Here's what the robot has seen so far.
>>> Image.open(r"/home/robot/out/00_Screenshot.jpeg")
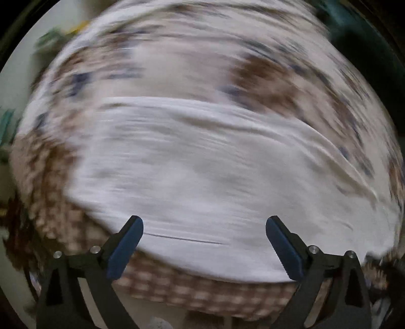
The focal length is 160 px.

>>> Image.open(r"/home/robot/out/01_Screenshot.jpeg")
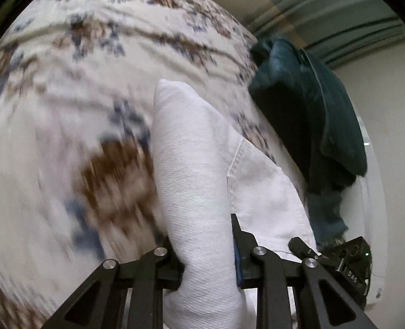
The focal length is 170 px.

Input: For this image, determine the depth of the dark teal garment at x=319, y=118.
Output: 58.7 centimetres.
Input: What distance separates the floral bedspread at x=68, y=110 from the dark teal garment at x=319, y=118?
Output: 82.7 centimetres.
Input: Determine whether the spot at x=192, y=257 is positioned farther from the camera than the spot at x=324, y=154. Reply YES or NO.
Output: NO.
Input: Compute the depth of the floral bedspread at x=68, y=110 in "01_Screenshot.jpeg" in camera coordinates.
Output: 22.7 centimetres.
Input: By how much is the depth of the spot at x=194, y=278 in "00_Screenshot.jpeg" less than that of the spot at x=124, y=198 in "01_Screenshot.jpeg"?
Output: 8.3 centimetres.
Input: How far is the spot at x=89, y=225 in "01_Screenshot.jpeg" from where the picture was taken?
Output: 21.5 centimetres.
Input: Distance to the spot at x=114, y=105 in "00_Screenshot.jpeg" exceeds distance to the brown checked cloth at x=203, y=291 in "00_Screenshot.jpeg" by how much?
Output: 3.3 centimetres.
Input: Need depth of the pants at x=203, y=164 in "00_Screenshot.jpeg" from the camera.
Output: 20.8 centimetres.
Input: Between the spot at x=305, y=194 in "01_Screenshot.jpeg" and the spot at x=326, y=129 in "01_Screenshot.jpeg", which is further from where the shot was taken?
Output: The spot at x=305, y=194 in "01_Screenshot.jpeg".
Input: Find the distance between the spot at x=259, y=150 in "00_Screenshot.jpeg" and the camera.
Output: 21.6 centimetres.
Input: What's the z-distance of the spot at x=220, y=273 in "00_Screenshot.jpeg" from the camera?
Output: 17.8 centimetres.
